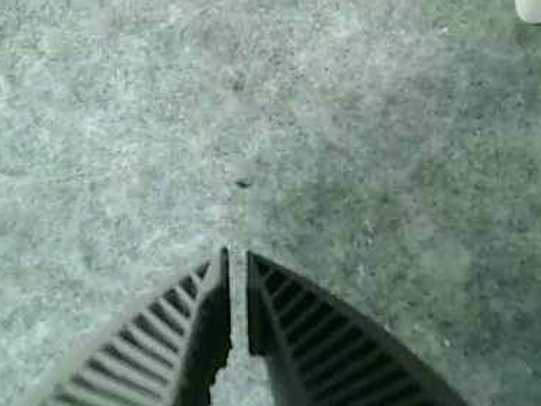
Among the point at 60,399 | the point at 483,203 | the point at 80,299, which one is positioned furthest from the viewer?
the point at 80,299

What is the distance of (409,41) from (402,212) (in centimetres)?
3.8

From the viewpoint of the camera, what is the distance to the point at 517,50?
136mm

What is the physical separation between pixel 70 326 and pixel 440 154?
93 mm

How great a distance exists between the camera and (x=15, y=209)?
0.165 m

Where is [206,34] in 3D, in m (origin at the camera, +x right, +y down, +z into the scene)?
(-0.015, -0.041, 0.157)

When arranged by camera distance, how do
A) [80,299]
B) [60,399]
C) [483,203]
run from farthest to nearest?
[80,299] > [483,203] > [60,399]

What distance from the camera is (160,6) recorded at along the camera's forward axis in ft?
0.527

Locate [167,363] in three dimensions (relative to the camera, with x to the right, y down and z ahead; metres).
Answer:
(-0.014, 0.023, 0.095)

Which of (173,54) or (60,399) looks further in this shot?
(173,54)

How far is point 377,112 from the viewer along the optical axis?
144 millimetres

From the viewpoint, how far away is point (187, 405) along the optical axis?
3.64 inches

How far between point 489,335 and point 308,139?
0.057m

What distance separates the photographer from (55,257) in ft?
0.525

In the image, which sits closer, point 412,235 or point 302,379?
point 302,379

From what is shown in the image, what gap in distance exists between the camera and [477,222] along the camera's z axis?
5.36 inches

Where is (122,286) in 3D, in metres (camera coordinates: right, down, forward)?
(-0.034, 0.019, 0.154)

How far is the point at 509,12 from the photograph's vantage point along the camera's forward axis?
0.137 m

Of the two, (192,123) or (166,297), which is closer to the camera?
(166,297)

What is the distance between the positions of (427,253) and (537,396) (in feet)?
0.115

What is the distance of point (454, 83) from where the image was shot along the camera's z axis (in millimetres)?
140

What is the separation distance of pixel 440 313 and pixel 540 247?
0.081 feet
